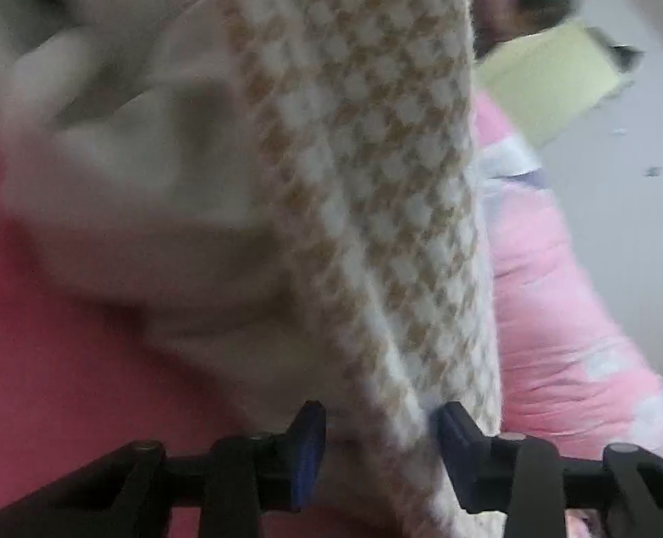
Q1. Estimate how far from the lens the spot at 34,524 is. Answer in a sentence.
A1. I'd say 0.063 m.

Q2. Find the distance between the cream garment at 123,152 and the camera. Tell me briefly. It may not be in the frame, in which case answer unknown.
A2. Depth: 0.163 m.

